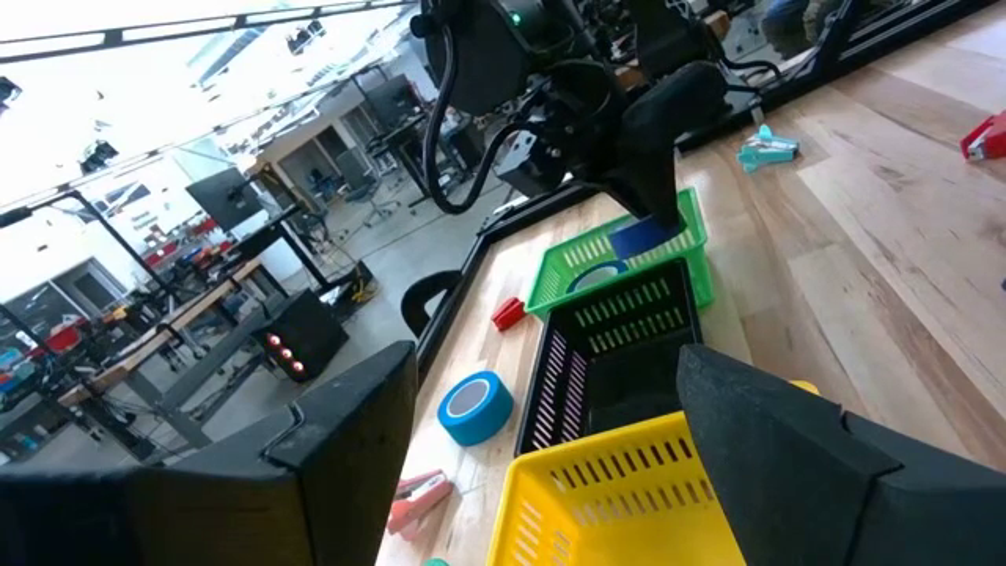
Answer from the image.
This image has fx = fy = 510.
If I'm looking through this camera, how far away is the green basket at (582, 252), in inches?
19.6
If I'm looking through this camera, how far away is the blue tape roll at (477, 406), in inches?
16.1
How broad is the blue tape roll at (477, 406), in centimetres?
5.8
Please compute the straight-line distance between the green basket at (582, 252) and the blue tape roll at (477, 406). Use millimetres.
185
